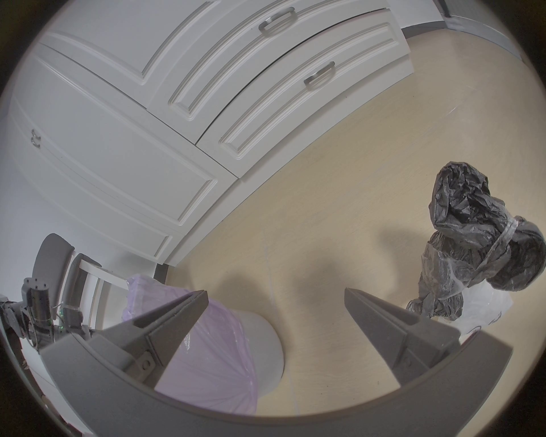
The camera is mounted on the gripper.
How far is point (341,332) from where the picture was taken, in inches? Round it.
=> 7
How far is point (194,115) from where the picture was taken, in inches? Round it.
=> 13
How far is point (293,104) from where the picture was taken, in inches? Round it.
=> 14
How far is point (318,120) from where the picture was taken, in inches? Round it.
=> 16
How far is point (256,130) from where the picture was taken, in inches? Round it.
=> 15
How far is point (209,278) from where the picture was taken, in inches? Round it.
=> 19
